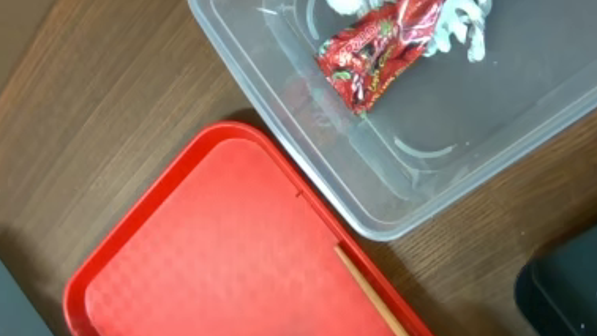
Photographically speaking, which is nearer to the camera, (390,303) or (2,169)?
(390,303)

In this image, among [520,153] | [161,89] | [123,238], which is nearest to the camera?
[520,153]

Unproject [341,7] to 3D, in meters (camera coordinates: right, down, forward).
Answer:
(0.028, -0.102, 0.328)

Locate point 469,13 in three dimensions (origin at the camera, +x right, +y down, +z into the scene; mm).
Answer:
(104, -93, 309)

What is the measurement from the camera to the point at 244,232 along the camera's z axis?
417 mm

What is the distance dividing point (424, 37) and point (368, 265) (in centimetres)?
16.8

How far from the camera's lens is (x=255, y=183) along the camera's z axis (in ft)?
1.33

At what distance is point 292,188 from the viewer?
15.48 inches

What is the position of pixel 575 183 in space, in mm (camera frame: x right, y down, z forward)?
(173, 10, 315)

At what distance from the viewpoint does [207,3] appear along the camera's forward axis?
284mm

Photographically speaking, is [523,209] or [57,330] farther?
[57,330]

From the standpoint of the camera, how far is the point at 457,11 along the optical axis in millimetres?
308

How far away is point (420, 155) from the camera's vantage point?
34.8 centimetres

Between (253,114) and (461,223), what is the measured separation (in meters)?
0.17

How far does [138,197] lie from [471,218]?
286mm

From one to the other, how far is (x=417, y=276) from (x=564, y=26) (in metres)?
0.19

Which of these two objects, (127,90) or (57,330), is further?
(57,330)

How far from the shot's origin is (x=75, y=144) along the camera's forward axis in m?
0.48

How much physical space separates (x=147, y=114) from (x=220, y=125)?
3.29 inches

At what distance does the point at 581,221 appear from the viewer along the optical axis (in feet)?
1.04

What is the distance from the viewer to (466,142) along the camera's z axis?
33.6 cm

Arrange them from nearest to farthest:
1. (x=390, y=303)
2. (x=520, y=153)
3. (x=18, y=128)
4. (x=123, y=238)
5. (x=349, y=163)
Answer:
(x=520, y=153) < (x=349, y=163) < (x=390, y=303) < (x=123, y=238) < (x=18, y=128)
